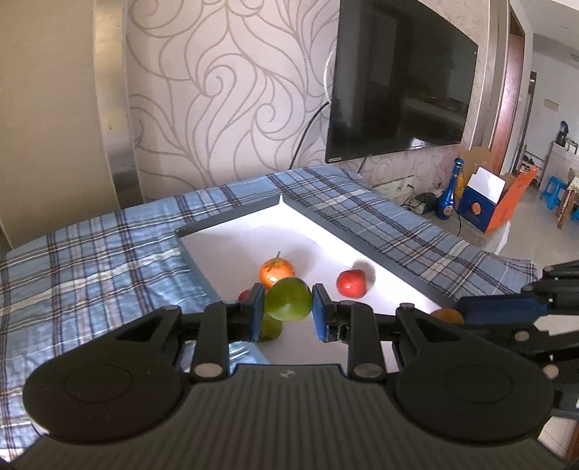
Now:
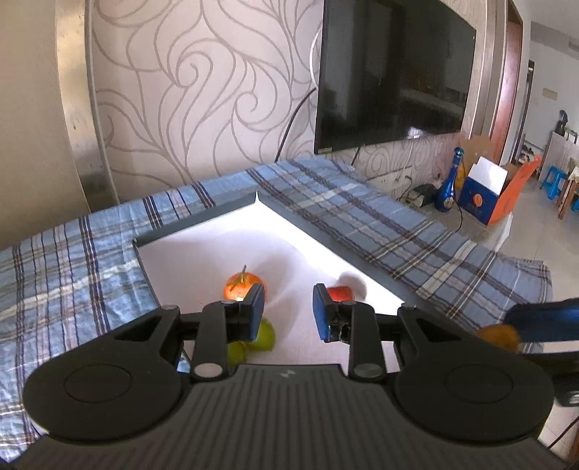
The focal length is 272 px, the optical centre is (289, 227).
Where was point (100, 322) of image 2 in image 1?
[144, 302]
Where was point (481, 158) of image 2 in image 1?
[480, 168]
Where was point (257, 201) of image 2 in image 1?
[281, 202]
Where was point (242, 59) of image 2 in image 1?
[262, 73]
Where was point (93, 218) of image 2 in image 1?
[129, 212]
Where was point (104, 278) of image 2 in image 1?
[143, 264]
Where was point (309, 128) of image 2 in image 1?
[321, 139]
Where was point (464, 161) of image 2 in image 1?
[464, 171]
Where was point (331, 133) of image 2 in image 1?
[340, 143]
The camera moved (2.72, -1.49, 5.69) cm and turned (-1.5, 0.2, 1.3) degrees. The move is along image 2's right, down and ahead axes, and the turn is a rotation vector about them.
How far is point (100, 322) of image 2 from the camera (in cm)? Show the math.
In image 1: (144, 302)
Lens distortion: too large to triangulate
Depth by eye ≈ 21.4 cm
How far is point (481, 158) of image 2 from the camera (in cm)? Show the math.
In image 1: (480, 168)
Lens distortion: too large to triangulate
Depth by eye ≈ 101.8 cm
